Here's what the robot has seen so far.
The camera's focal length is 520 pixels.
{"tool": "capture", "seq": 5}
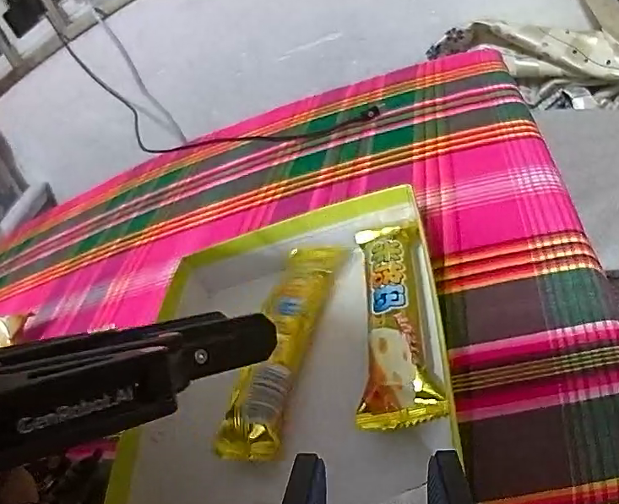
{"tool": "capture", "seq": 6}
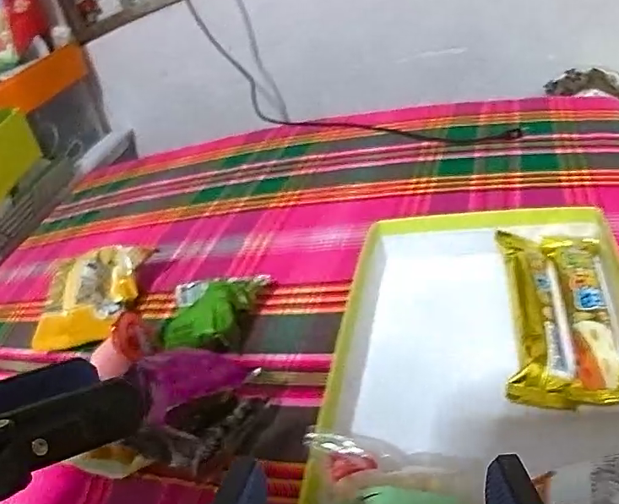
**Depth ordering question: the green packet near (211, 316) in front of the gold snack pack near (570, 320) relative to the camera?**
Nope

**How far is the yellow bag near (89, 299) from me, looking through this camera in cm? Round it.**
39 centimeters

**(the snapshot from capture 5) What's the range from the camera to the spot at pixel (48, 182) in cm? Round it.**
98 centimeters

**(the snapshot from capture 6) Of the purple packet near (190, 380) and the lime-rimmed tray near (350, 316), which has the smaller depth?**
The purple packet

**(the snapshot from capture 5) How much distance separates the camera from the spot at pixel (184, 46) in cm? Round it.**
77 centimeters

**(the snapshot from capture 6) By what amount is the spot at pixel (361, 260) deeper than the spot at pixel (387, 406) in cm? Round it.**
6 centimeters

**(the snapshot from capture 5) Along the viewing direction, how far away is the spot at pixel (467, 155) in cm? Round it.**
35 centimeters

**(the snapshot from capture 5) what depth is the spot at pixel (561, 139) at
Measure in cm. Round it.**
59 centimeters

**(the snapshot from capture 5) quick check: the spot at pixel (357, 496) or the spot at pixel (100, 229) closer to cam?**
The spot at pixel (357, 496)

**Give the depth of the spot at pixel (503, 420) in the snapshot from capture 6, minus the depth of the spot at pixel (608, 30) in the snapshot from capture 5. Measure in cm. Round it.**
-33 centimeters

